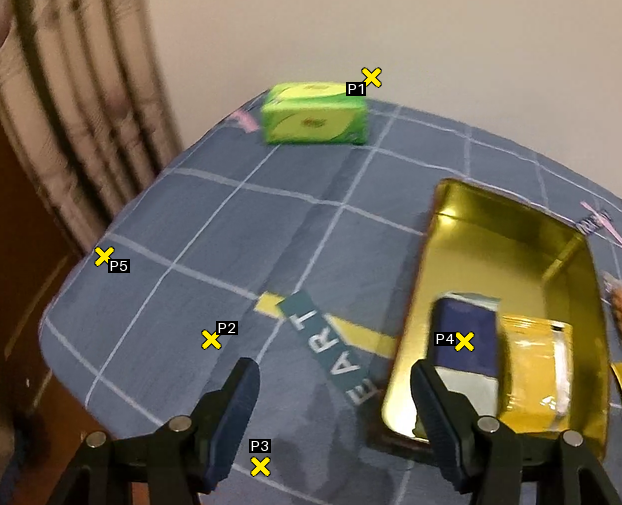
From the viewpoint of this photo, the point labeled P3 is 0.16 metres away.
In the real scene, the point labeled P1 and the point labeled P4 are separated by 0.47 metres, point to point.
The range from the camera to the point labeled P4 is 0.20 metres.
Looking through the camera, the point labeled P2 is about 0.22 metres away.
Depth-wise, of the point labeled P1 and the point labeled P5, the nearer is the point labeled P5.
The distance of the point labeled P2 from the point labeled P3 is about 0.10 metres.
